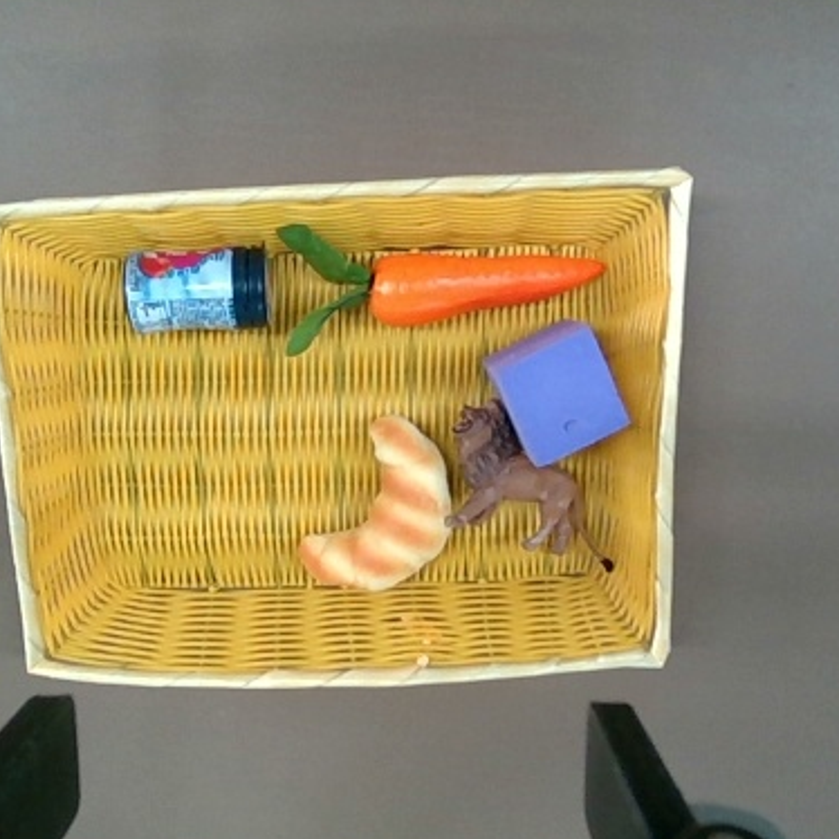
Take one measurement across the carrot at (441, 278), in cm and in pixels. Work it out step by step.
Physical span ≈ 15.3 cm
Endpoints: (348, 285), (603, 266)
Apparent span = √((603 - 348)² + (285 - 266)²) = 256 px
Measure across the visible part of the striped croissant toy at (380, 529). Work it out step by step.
Physical span ≈ 10.3 cm
Endpoints: (348, 585), (431, 445)
Apparent span = √((431 - 348)² + (585 - 445)²) = 163 px
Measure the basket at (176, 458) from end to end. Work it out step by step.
Physical span ≈ 38.3 cm
Endpoints: (2, 453), (674, 418)
Apparent span = √((674 - 2)² + (453 - 418)²) = 673 px
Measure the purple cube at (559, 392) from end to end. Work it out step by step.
Physical span ≈ 7.0 cm
Endpoints: (532, 335), (585, 446)
Apparent span = √((585 - 532)² + (446 - 335)²) = 123 px
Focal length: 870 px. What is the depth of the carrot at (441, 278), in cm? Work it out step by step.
Distance from the camera = focal length · physical span / apparent span = 870 · 15.3 / 256 = 52.0 cm
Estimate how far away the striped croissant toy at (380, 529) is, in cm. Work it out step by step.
Distance from the camera = focal length · physical span / apparent span = 870 · 10.3 / 163 = 55.0 cm
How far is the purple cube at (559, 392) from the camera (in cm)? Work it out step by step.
Distance from the camera = focal length · physical span / apparent span = 870 · 7.0 / 123 = 49.5 cm
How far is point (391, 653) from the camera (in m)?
0.53
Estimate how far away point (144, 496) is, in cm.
55.9
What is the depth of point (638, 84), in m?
0.52
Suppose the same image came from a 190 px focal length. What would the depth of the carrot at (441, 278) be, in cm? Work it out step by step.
Distance from the camera = focal length · physical span / apparent span = 190 · 15.3 / 256 = 11.4 cm
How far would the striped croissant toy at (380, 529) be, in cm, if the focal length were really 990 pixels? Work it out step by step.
Distance from the camera = focal length · physical span / apparent span = 990 · 10.3 / 163 = 62.6 cm
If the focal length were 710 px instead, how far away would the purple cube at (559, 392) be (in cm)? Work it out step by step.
Distance from the camera = focal length · physical span / apparent span = 710 · 7.0 / 123 = 40.4 cm
